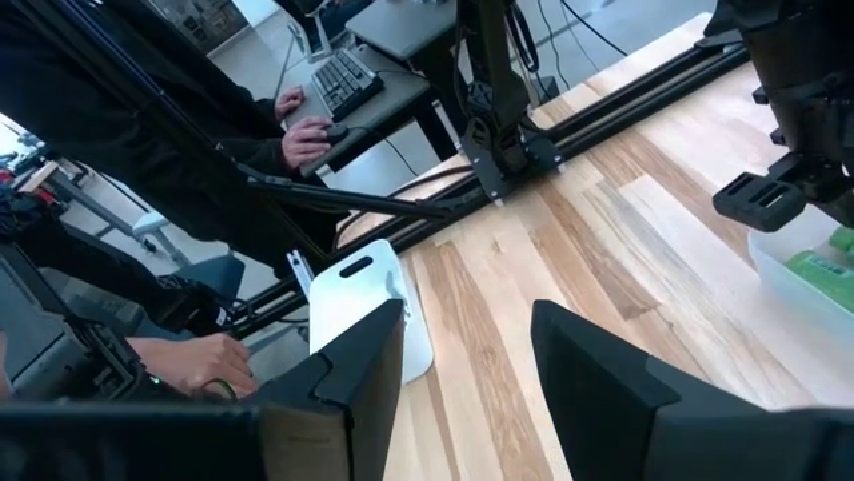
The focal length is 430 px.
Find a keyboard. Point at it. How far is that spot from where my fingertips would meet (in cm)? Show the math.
Where the fingertips would meet: pixel (469, 317), depth ≈ 10.9 cm
Keyboard: pixel (344, 82), depth ≈ 114.4 cm
Forward = object depth - fingertip depth = 114.4 - 10.9 = 103.5 cm
Right of the fingertips ≈ -23.0 cm
Down from the fingertips ≈ -44.5 cm
Total distance = √(forward² + right² + down²) = √(103.5² + (-23.0)² + (-44.5)²) = 115.0 cm
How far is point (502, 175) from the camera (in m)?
0.68
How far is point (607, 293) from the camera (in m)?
0.49
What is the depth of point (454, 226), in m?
0.70
